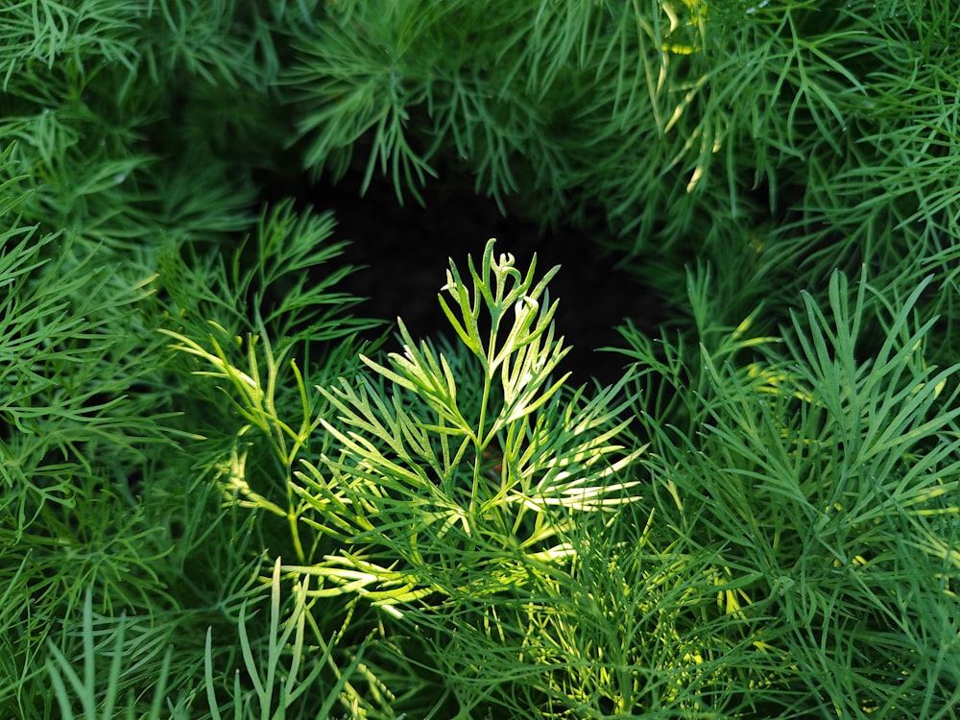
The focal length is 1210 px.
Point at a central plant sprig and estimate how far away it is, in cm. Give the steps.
Position in the image: (446, 444)
Edges: (340, 591), (556, 269)
Size in pixels = √((556 − 340)² + (591 − 269)²) = 388 px
True size ≈ 12.0 cm
Depth = focal length × true size / size in pixels = 1210 × 12.0 / 388 = 37.4 cm
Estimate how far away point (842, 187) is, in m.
0.465
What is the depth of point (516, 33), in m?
0.491
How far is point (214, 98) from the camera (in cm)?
54.2
